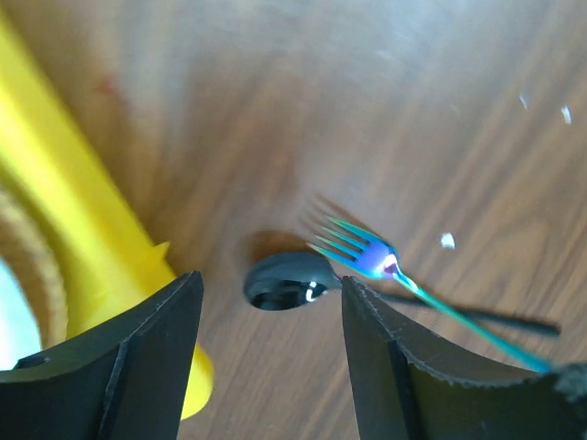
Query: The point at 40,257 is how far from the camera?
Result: about 7.1 inches
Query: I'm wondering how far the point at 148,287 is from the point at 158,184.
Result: about 2.5 inches
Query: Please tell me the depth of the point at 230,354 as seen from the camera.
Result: about 9.7 inches
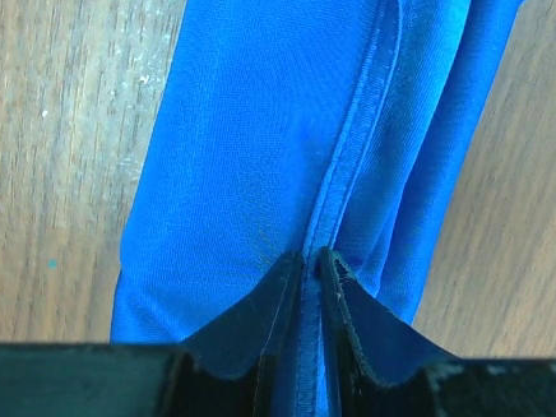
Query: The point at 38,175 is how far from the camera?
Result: about 5.9 inches
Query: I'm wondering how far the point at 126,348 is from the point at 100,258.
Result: about 5.2 inches
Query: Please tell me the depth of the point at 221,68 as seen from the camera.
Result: about 5.2 inches
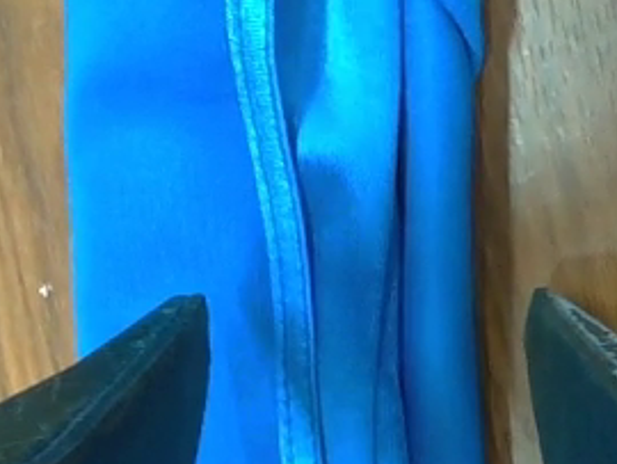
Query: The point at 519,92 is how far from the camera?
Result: about 5.7 inches
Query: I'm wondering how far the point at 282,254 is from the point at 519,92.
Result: about 1.9 inches
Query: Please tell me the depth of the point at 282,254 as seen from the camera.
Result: about 6.0 inches
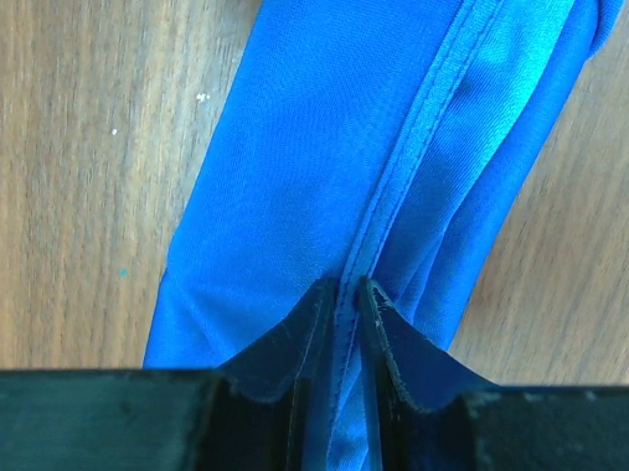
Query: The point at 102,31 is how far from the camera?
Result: about 5.7 inches
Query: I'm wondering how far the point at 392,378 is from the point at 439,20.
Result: about 3.3 inches
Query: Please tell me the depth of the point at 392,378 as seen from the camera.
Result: about 3.0 inches
